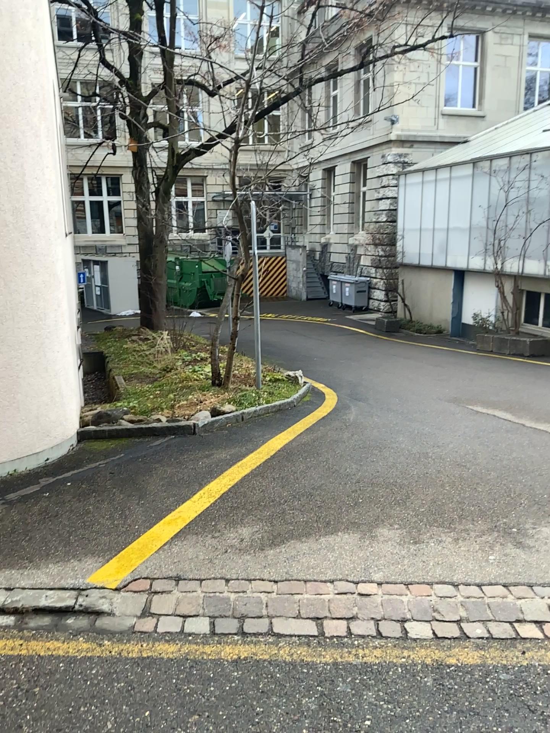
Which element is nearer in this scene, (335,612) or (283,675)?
(283,675)

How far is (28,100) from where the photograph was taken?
13.9 feet

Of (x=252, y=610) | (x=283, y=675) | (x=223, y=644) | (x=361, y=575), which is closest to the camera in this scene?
(x=283, y=675)

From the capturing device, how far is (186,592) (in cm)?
271

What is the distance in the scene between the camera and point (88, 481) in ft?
13.1

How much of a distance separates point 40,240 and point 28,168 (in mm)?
489

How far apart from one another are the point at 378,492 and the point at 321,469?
565mm

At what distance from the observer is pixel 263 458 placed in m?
4.58

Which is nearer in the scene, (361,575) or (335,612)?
(335,612)

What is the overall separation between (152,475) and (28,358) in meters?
1.16

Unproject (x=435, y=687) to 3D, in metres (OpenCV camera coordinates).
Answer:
(0.58, 1.18, 2.19)

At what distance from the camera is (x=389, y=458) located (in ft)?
15.2

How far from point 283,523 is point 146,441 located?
1.91 metres

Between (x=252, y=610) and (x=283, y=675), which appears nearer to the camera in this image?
(x=283, y=675)

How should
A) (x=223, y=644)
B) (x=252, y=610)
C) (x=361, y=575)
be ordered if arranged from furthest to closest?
1. (x=361, y=575)
2. (x=252, y=610)
3. (x=223, y=644)

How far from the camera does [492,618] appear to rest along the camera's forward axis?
8.38 feet

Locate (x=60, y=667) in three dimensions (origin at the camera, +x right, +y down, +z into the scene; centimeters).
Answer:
(-80, 115, 227)

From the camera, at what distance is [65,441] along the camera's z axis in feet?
15.1

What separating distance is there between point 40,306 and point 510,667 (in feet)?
11.7

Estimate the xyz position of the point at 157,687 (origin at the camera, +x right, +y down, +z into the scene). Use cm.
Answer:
(-41, 116, 216)

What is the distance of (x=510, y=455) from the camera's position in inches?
187

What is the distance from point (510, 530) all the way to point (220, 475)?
187cm

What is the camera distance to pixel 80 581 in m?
2.78
